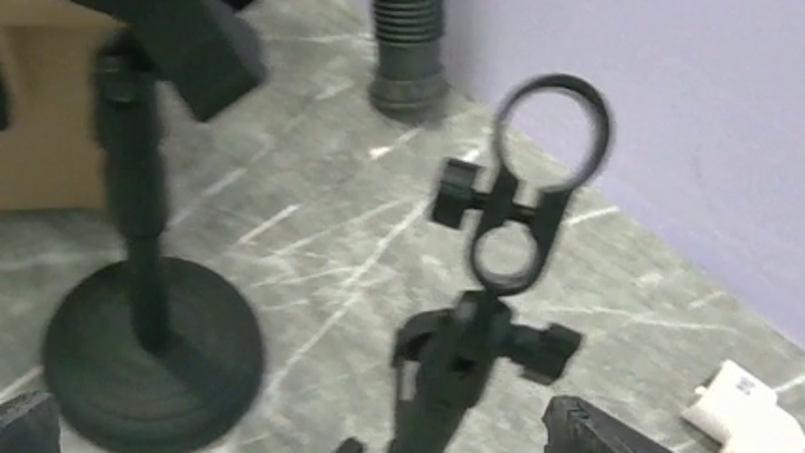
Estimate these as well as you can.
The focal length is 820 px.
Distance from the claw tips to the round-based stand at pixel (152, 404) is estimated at 25 centimetres.
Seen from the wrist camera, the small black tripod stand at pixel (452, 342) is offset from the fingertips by 4 centimetres to the right.
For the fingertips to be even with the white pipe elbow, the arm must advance 14 centimetres.
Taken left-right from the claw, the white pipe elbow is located 21 centimetres to the right.
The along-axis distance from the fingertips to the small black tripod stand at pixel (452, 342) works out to 5 centimetres.
